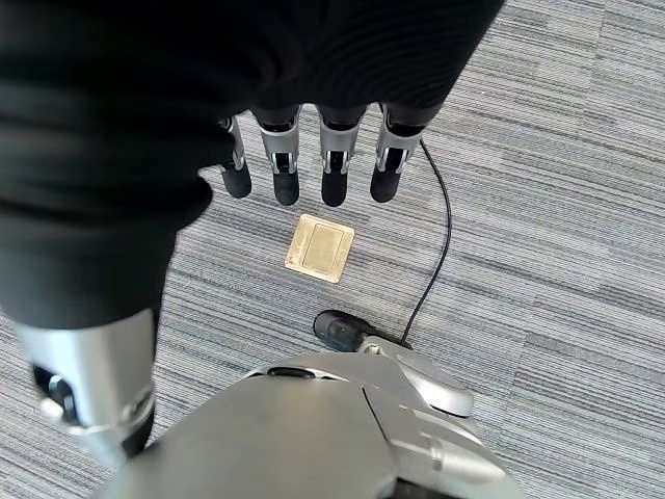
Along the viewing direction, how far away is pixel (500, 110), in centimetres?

63.8

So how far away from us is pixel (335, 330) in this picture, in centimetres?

57.4

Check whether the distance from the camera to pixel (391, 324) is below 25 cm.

No.

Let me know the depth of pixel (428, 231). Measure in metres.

0.621

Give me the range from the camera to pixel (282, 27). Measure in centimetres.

6.2

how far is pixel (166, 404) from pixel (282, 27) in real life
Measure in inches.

27.0

